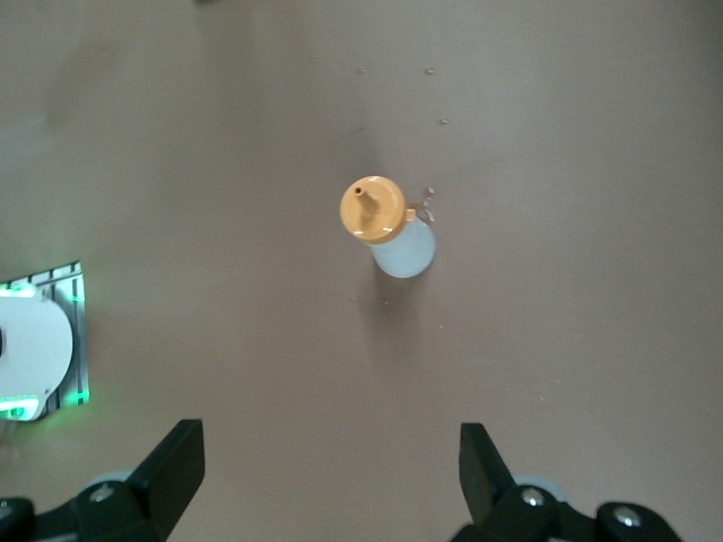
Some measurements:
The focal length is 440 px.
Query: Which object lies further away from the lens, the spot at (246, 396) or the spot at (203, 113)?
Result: the spot at (203, 113)
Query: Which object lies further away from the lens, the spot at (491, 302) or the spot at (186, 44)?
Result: the spot at (186, 44)
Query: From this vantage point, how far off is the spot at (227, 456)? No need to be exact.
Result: 516 mm
